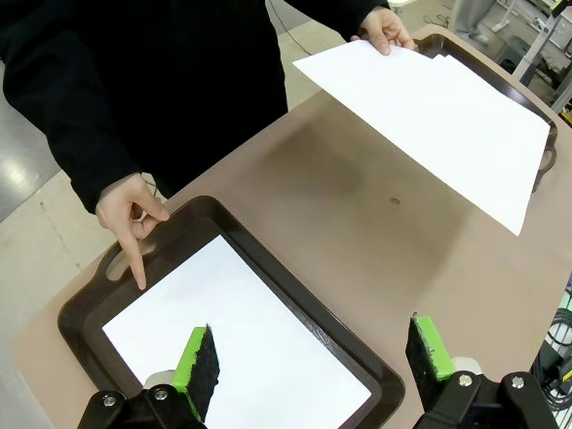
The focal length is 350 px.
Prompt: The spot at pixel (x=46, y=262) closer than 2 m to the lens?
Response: yes

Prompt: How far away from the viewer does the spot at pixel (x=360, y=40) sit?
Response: about 0.490 m

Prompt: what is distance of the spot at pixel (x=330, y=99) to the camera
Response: about 0.627 m

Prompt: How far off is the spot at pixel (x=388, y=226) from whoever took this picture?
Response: about 0.520 m

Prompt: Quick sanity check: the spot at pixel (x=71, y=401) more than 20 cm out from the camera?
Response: yes

